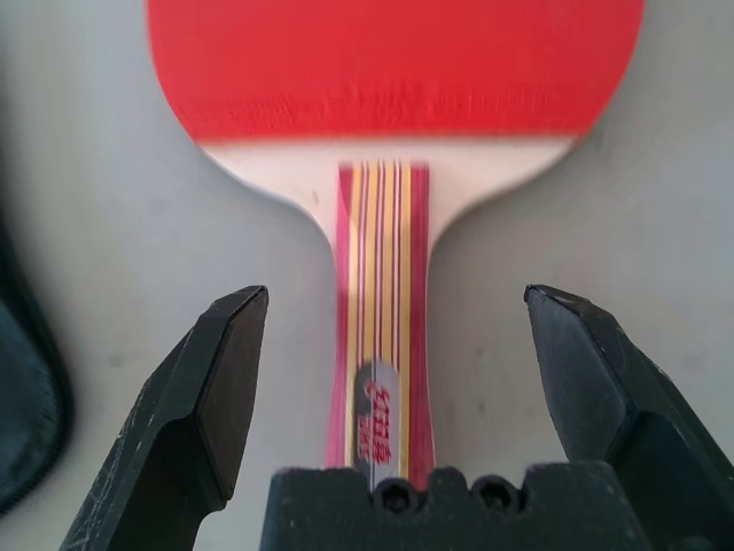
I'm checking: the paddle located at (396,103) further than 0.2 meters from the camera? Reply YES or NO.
NO
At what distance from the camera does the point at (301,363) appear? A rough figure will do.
13 centimeters
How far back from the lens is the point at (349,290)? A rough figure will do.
11 centimeters
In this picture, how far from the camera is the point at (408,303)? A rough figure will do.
11 centimeters
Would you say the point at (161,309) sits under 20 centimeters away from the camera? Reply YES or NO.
YES
